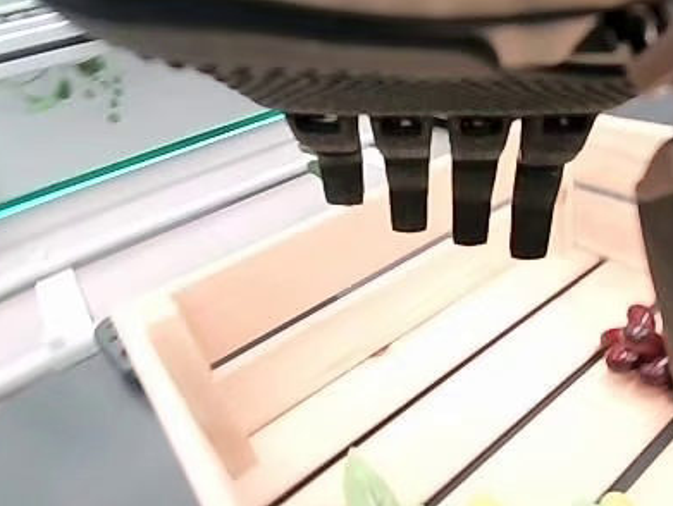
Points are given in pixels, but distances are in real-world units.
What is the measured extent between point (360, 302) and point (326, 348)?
42 millimetres

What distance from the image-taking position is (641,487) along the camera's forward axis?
0.218 m

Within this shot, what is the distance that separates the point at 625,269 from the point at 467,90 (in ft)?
1.098

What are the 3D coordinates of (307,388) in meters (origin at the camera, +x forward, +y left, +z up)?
(0.331, 0.017, -0.084)

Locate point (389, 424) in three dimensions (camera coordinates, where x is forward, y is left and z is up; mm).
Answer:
(295, -31, -98)

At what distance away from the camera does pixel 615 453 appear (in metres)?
0.236

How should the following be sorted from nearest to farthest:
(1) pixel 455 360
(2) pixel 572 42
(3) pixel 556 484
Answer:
(2) pixel 572 42
(3) pixel 556 484
(1) pixel 455 360

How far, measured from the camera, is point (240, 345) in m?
0.337

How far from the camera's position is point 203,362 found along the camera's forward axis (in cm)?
31.6

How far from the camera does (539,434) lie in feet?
0.853

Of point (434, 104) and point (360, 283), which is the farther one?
point (360, 283)

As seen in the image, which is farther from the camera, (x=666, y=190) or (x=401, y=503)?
(x=401, y=503)

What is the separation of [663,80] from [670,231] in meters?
0.023

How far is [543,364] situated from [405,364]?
0.283 feet

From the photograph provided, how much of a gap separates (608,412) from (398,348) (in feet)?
0.444

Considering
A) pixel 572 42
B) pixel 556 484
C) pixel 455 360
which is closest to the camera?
pixel 572 42

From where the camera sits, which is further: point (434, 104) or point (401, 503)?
point (401, 503)

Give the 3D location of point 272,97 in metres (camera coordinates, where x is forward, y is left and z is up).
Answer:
(0.079, 0.009, 0.022)

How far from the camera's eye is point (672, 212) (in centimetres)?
6.7

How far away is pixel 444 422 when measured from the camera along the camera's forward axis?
28.6 cm

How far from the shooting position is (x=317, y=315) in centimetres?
35.8

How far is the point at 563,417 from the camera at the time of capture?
10.37 inches

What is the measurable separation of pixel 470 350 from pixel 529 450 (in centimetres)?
8.1
